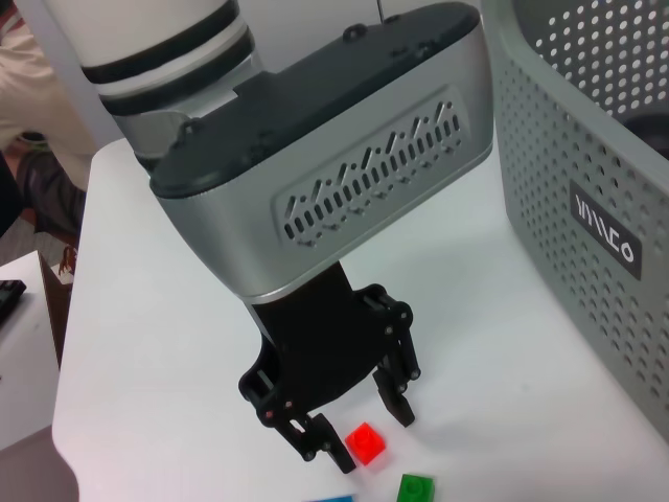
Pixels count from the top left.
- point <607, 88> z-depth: 43.8 centimeters
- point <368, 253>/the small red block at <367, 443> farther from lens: point <368, 253>
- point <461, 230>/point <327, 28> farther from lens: point <327, 28>
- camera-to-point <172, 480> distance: 36.1 centimeters
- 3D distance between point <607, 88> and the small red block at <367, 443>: 29.0 centimeters
